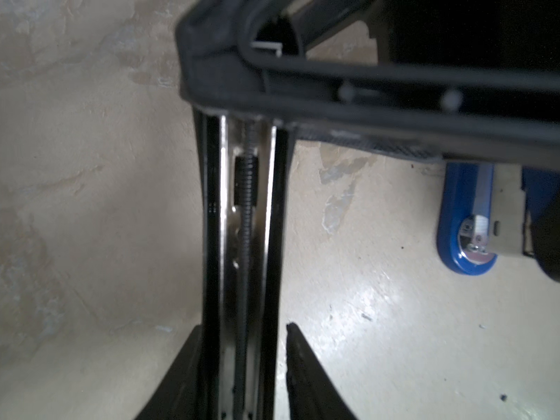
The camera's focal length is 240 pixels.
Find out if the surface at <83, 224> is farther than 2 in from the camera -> Yes.
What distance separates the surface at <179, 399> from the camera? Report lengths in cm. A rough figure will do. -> 6
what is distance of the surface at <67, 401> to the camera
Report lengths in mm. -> 108
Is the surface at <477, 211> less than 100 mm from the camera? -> No.
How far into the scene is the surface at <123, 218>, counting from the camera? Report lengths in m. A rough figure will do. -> 0.12
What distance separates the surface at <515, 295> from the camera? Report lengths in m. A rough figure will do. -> 0.18
